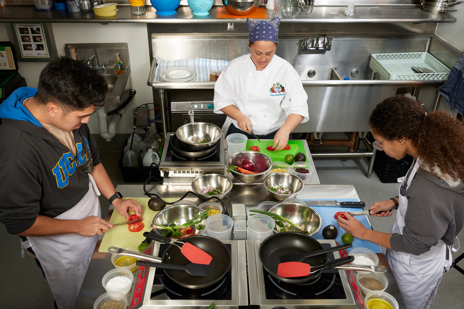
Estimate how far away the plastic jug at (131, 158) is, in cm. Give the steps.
Edge pixels: (130, 150), (130, 166)
Physical size ≈ 16.7 cm
Size in pixels = 166 - 150 = 16 px
Focal length ≈ 340 px
Distance from the camera = focal length × physical size / size in pixels = 340 × 16.7 / 16 = 354.9 cm
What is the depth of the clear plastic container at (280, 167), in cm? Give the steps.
Edge pixels: (270, 170), (290, 169)
Physical size ≈ 13.2 cm
Size in pixels = √((290 - 270)² + (170 - 169)²) = 20 px
Distance from the camera = focal length × physical size / size in pixels = 340 × 13.2 / 20 = 224.4 cm
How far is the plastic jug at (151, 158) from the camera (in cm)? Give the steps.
Edge pixels: (149, 148), (149, 166)
Physical size ≈ 18.4 cm
Size in pixels = 166 - 148 = 18 px
Distance from the camera = focal length × physical size / size in pixels = 340 × 18.4 / 18 = 347.6 cm
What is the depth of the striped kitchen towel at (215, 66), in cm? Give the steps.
Edge pixels: (196, 62), (229, 62)
Physical size ≈ 35.4 cm
Size in pixels = 229 - 196 = 33 px
Distance from the camera = focal length × physical size / size in pixels = 340 × 35.4 / 33 = 364.7 cm
